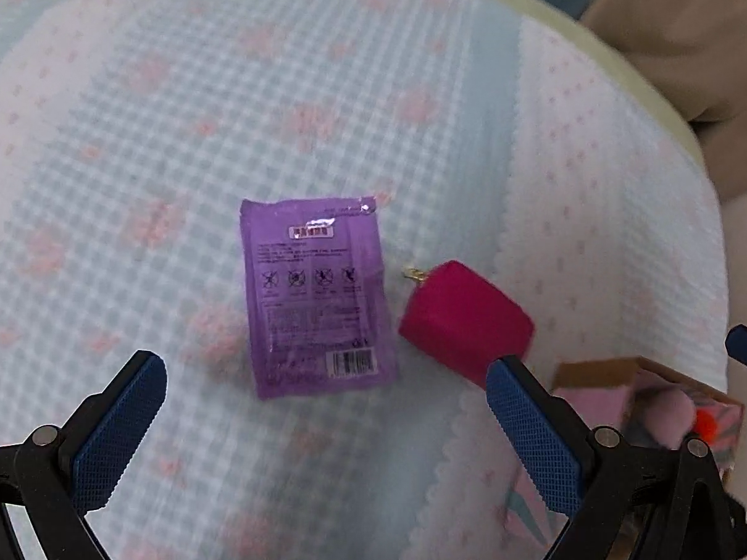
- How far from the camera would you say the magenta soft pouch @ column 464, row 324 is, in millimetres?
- Maybe 244 mm.
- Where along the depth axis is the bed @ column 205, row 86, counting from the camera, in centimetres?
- Roughly 30.3 cm from the viewpoint.
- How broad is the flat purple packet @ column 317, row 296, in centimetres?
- Just about 10.1 cm.
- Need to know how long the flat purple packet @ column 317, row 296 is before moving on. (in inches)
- Somewhere around 5.7 in.
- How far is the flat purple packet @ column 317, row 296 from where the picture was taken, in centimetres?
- Depth: 27.0 cm.
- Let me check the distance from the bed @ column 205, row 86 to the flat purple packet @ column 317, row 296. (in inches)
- Roughly 8.2 in in a straight line.
